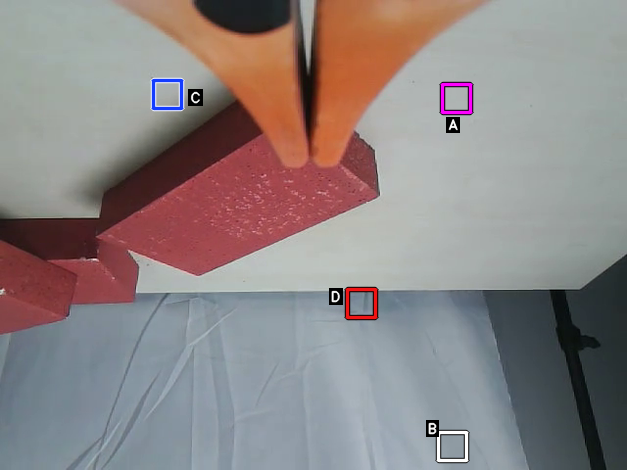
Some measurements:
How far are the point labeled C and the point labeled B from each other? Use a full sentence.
The actual distance between the point labeled C and the point labeled B is close to 56.3cm.
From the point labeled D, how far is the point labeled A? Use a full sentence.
Measured point to point, the point labeled D and the point labeled A are 42.0cm apart.
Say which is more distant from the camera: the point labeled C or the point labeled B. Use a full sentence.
Between the point labeled C and the point labeled B, the one lying at greater depth is the point labeled B.
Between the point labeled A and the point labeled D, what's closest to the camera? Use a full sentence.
Looking at the point labeled A and the point labeled D, the camera sits closer to the point labeled A.
